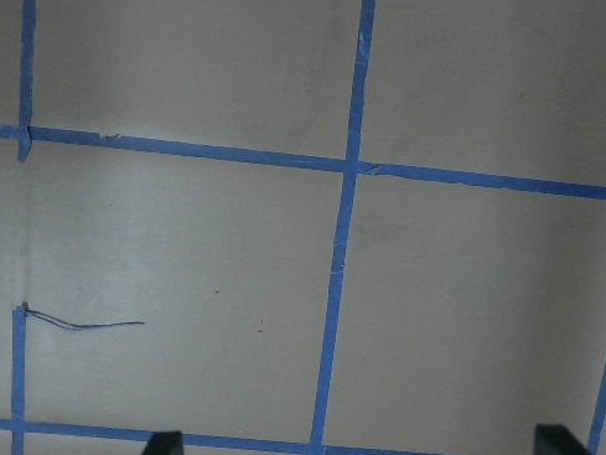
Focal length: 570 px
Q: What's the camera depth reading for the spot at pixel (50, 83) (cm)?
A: 42.7
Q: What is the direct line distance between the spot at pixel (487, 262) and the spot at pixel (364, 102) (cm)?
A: 16.1
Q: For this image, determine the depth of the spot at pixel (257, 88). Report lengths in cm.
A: 42.9
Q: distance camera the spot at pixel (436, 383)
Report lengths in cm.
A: 47.5
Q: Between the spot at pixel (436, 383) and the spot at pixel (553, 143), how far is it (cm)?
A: 21.5
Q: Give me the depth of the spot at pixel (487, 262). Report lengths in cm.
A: 45.7
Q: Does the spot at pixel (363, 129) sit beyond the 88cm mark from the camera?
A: no
